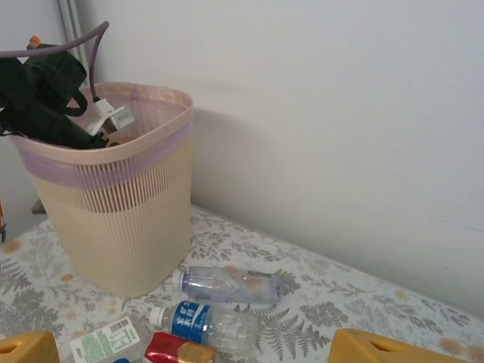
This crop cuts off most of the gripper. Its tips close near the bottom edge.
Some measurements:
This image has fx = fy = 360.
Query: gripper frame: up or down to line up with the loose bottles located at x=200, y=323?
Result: down
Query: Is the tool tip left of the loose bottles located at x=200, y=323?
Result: yep
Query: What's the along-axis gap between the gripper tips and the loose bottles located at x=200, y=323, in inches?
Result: 13.1 inches
